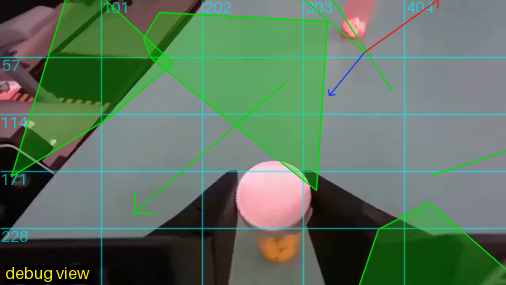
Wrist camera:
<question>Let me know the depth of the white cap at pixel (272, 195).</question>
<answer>Around 8.4 centimeters.</answer>
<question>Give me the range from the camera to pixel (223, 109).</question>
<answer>The camera is 20.0 centimeters from pixel (223, 109).</answer>
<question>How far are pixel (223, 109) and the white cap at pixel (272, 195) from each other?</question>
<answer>I get 12.7 centimeters.</answer>
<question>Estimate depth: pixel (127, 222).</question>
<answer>That's 15.0 centimeters.</answer>
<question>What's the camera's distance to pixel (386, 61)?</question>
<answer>Approximately 22.1 centimeters.</answer>
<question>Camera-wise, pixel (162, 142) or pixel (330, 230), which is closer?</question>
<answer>Pixel (330, 230) sits closer.</answer>
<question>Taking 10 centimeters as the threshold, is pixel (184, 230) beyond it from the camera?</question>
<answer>nope</answer>
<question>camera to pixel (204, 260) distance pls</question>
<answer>Maybe 5.2 centimeters.</answer>
